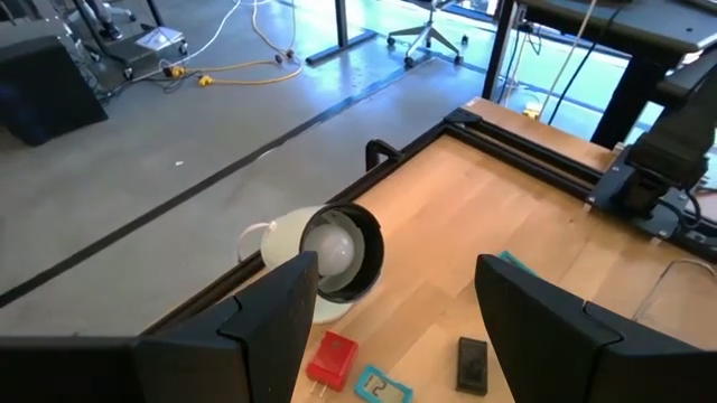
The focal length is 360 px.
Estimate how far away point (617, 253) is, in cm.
56.3
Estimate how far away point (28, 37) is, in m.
2.133
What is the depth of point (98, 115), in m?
2.391
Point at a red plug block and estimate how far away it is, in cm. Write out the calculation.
Position in the image: (329, 364)
Endpoints: (316, 354), (350, 368)
Size in the image = √((350 − 316)² + (368 − 354)²) = 37 px
Actual size ≈ 4.4 cm
Distance from the camera = focal length × actual size ÷ size in the image = 360 × 4.4 ÷ 37 = 42.8 cm
